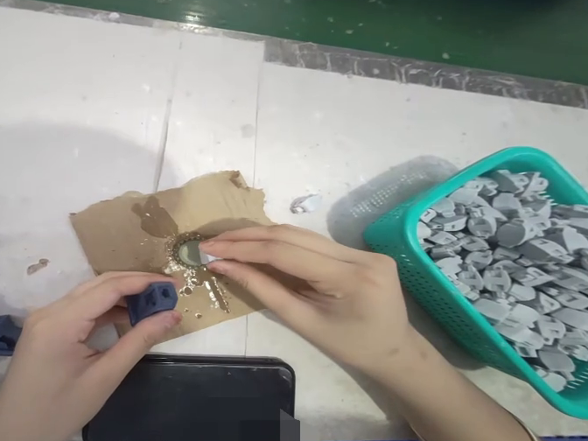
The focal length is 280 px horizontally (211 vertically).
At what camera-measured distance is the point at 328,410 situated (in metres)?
0.25

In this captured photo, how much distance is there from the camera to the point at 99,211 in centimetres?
16.7

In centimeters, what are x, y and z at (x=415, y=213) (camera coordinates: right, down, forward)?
(7.0, -0.6, 24.0)

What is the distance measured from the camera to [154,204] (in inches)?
7.43

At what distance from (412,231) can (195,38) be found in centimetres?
26.1

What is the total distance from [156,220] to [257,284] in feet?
0.29

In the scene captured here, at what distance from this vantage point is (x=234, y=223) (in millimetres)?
222

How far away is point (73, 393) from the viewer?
10.0 centimetres

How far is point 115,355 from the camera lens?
0.12 metres

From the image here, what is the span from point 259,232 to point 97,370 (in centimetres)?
13.1

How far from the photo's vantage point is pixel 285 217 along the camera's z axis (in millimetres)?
251

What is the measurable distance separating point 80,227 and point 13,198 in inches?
2.23

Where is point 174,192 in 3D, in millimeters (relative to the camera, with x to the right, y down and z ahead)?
(-82, -29, 198)

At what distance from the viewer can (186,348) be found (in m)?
0.19

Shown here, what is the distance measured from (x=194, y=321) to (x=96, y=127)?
211mm

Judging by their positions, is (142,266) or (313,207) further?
(313,207)

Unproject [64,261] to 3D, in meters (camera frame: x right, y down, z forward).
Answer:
(-0.149, 0.040, 0.150)

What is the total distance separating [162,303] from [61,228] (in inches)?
4.00

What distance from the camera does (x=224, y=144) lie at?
0.23m
